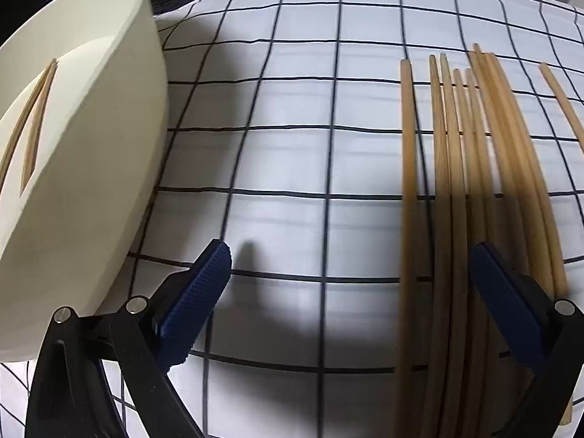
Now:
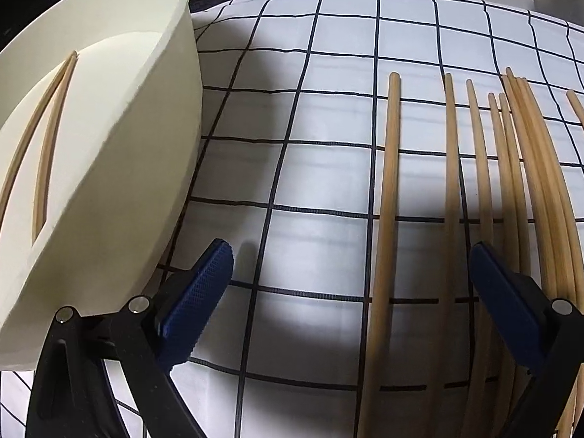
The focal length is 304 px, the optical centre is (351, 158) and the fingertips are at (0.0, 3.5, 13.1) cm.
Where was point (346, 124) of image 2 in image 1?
[306, 107]
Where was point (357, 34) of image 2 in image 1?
[319, 20]
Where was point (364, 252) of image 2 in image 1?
[321, 232]
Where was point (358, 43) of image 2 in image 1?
[320, 29]
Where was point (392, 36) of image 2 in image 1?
[354, 20]
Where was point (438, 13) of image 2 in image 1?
out of view
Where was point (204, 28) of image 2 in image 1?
[174, 27]
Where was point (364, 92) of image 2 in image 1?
[325, 75]
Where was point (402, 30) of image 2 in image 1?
[365, 13]
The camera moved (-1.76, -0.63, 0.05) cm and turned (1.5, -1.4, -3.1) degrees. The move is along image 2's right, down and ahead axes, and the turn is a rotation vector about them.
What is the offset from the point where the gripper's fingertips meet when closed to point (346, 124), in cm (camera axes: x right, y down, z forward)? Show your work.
In image 1: (306, 107)
Lens distortion: small
Without the rotation = (306, 107) rotated by (-1.5, 1.4, 3.1) degrees = (316, 113)
Parallax in x = 316 - 346 = -30 px
Pixels from centre = 316 - 351 = -35 px
Depth = (focal length * move right - pixels from centre * move ahead) / parallax = (304 * (-1.76) - (-35) * 0.05) / (-30) = (-535.04 - (-1.75)) / (-30) = -533.29 / (-30) = 17.8 cm
Right of the camera = (x - centre x) * depth / focal length = (346 - 351) * 17.8 / 304 = -0.3 cm
Down from the camera = (y - centre y) * depth / focal length = (124 - 158) * 17.8 / 304 = -2.0 cm
From the fingertips = (right, down, depth) - fingertips = (-0.3, -2.0, 17.8) - (0.0, 3.5, 13.1) = (-0.3, -5.5, 4.7) cm
Would the fingertips close on that exact spot? no
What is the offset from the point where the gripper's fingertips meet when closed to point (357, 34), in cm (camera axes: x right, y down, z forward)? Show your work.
In image 1: (319, 20)
Lens distortion: too large to triangulate
Estimated depth ≈ 21.2 cm
Right of the camera ≈ 0.4 cm
Down from the camera ≈ -9.2 cm
From the fingertips = (right, down, depth) - fingertips = (0.4, -9.2, 21.2) - (0.0, 3.5, 13.1) = (0.4, -12.7, 8.1) cm
Would the fingertips close on that exact spot? no
